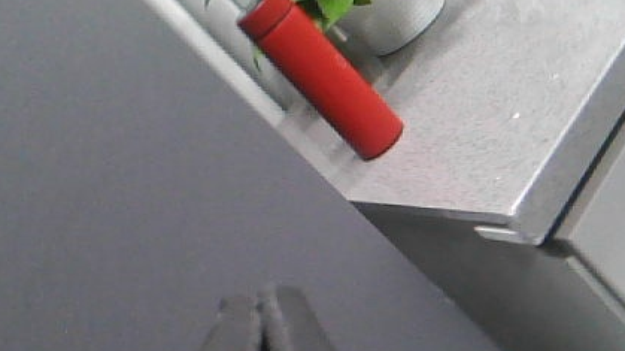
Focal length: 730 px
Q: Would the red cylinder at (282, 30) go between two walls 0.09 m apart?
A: yes
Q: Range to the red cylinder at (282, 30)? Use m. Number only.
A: 0.839
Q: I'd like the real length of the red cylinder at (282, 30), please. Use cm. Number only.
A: 23.5
